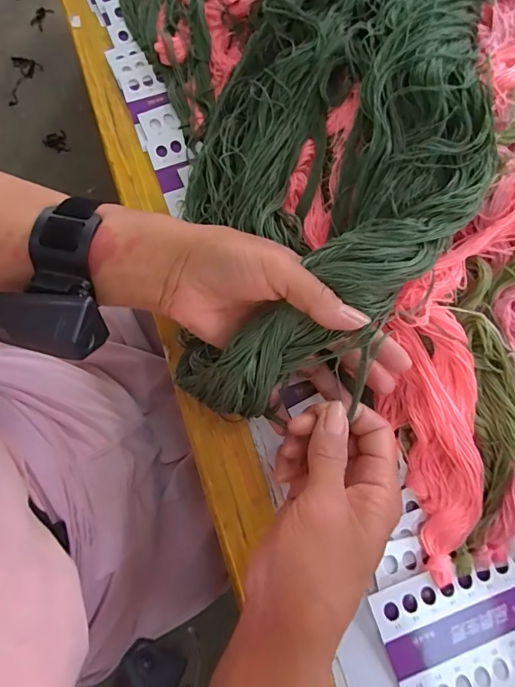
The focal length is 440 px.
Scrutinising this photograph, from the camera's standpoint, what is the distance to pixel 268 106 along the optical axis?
0.319 m

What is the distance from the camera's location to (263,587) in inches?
9.59

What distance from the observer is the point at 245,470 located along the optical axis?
0.333 meters

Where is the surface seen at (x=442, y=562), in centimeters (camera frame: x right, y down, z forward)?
(12.2, 14.2, 31.0)

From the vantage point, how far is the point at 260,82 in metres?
0.319

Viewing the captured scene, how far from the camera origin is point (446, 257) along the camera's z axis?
295mm

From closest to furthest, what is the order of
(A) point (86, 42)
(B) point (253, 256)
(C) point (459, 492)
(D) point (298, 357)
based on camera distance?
(B) point (253, 256)
(D) point (298, 357)
(C) point (459, 492)
(A) point (86, 42)

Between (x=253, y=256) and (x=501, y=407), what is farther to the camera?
(x=501, y=407)

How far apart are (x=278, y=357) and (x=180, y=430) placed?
216 mm

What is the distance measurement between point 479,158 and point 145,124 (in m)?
0.283

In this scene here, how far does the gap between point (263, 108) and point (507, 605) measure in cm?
38.9

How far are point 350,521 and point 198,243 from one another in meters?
0.171

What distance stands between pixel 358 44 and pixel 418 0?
0.048 m

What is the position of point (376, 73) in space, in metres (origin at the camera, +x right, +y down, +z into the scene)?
(0.081, -0.187, 0.280)

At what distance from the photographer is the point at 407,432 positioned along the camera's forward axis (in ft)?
1.079

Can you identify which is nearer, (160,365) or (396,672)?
(396,672)

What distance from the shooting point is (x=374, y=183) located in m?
0.285

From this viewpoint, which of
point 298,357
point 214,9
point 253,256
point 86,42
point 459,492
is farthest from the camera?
point 86,42

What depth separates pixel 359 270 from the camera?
25.2 cm

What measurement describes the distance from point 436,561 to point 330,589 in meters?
0.119

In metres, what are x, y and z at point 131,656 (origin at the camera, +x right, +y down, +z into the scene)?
(-0.066, 0.161, 0.248)

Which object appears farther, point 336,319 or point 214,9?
point 214,9

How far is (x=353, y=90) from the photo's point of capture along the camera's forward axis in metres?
0.307
